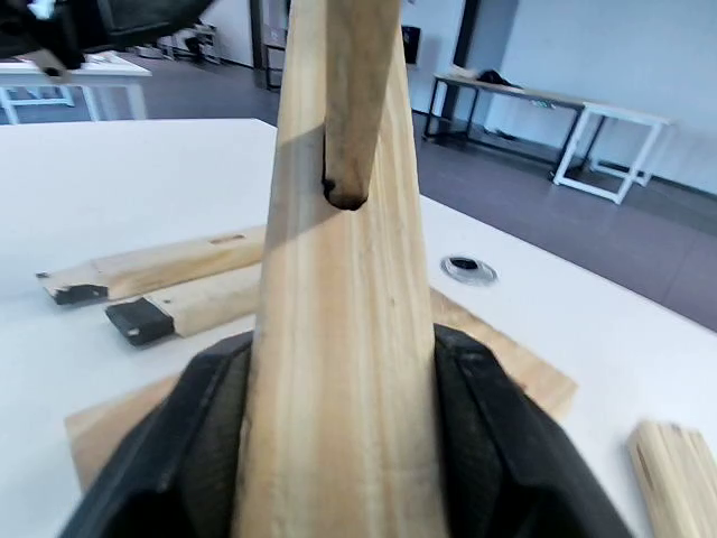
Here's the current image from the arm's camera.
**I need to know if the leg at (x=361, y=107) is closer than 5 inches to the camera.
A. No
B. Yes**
B

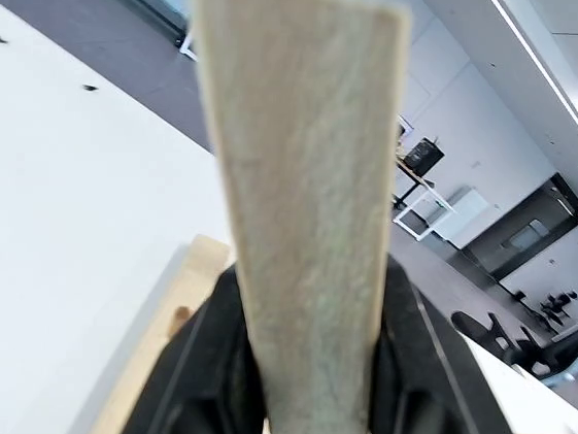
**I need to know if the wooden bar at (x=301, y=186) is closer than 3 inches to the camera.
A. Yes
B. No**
A

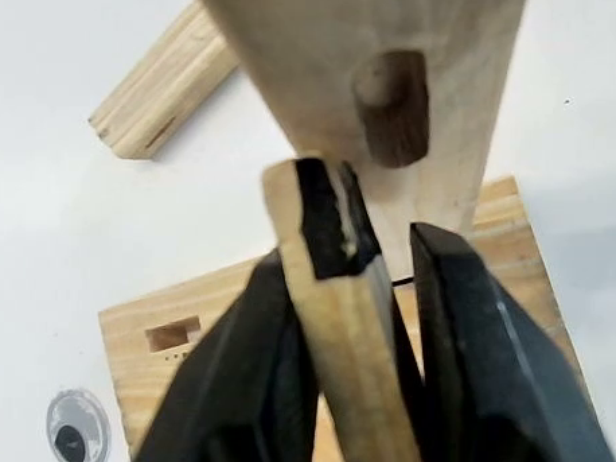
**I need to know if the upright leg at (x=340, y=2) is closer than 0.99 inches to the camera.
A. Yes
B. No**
B

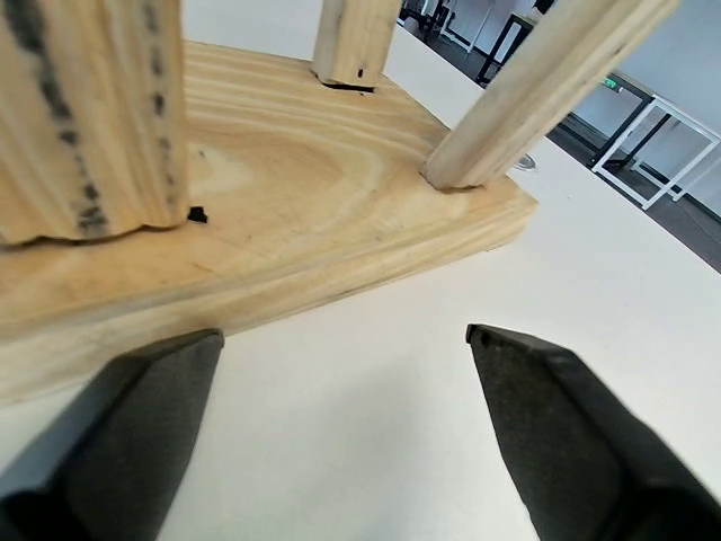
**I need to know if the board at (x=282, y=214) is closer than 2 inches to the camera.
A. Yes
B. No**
B

